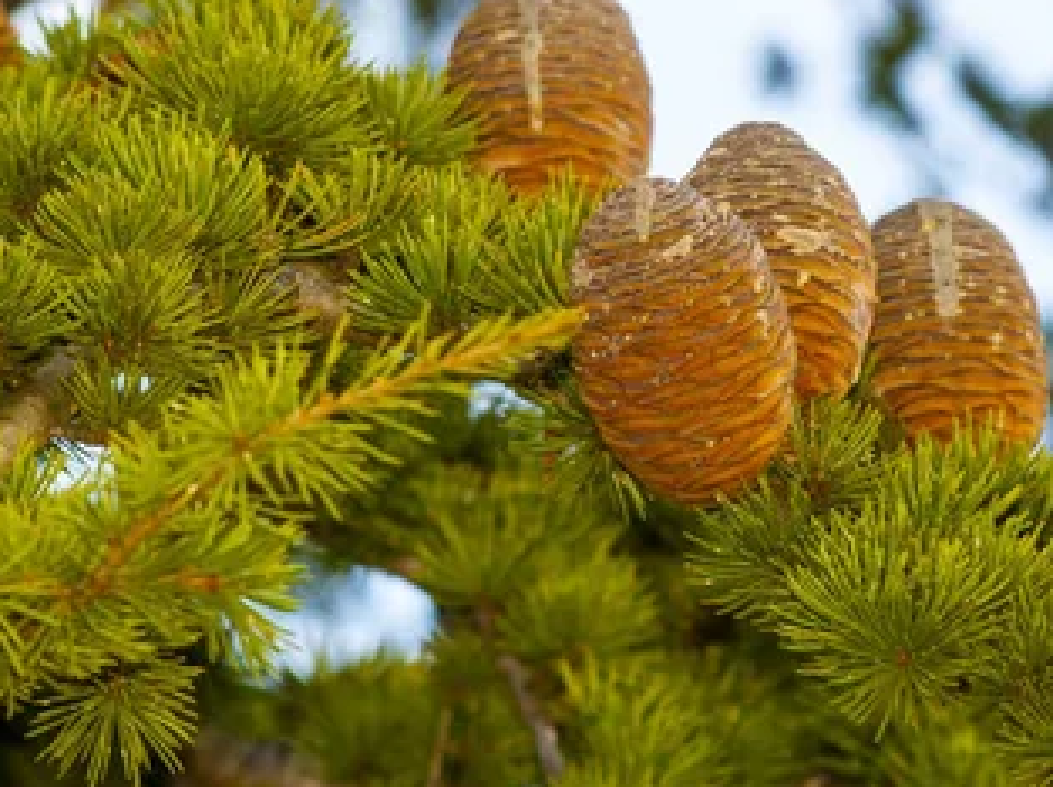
From the viewpoint of this photo, the cedar cone at (681,341) is 80.1 cm away.
From the viewpoint of this photo, the cone cluster at (738,260) is 80.8 cm away.
From the viewpoint of this photo, the point at (492,502) is 112.7 cm away.
